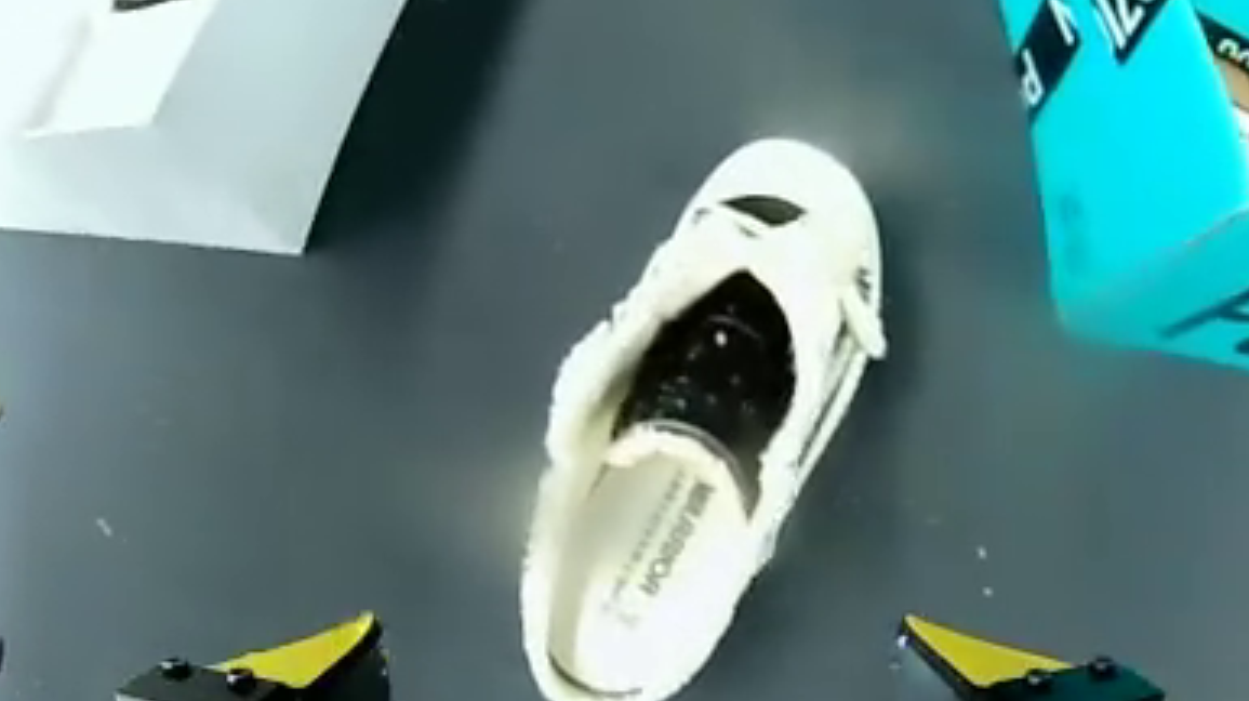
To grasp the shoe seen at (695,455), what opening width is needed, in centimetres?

8.2 cm

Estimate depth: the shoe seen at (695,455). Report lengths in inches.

8.7 in

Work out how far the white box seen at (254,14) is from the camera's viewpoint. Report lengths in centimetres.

24.0 cm

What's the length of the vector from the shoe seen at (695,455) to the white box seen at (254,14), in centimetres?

27.5 cm

